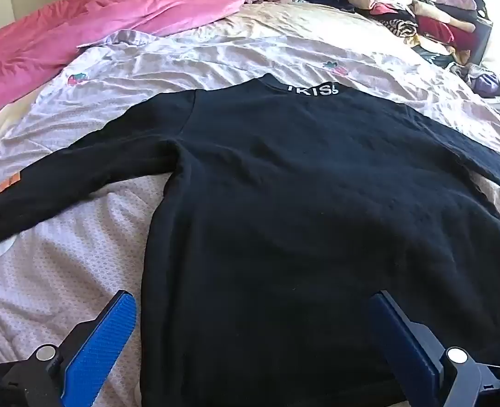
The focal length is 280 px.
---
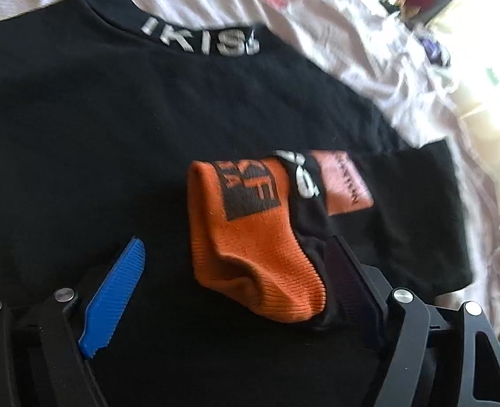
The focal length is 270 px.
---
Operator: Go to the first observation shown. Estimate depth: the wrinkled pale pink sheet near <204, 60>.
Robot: The camera is separated from the wrinkled pale pink sheet near <204, 60> by 20.2 inches.
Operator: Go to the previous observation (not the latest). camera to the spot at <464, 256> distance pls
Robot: The photo places the spot at <464, 256> at a depth of 9.3 inches.
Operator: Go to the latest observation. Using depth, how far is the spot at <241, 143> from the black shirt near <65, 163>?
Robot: A straight line from the spot at <241, 143> to the black shirt near <65, 163> would be 3.7 inches long.
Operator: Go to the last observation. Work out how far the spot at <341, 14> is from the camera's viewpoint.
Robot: The z-distance from the camera to the spot at <341, 14> is 10.8 inches.
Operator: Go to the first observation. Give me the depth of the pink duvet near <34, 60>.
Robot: The distance from the camera to the pink duvet near <34, 60> is 21.6 inches.
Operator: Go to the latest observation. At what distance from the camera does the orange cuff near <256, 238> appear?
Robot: The orange cuff near <256, 238> is at a depth of 5.0 inches.
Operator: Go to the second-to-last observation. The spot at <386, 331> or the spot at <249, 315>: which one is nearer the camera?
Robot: Between the spot at <386, 331> and the spot at <249, 315>, the one more in the foreground is the spot at <386, 331>.
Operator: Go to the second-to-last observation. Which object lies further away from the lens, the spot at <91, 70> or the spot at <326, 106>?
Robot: Between the spot at <91, 70> and the spot at <326, 106>, the object deeper in the scene is the spot at <91, 70>.
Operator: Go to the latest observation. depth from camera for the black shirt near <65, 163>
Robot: From the lens, the black shirt near <65, 163> is about 4.1 inches away.
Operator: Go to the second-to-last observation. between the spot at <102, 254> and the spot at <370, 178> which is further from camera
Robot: Of the spot at <102, 254> and the spot at <370, 178>, the more remote from the camera is the spot at <370, 178>.
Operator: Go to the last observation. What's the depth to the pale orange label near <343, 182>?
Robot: From the lens, the pale orange label near <343, 182> is about 6.8 inches away.
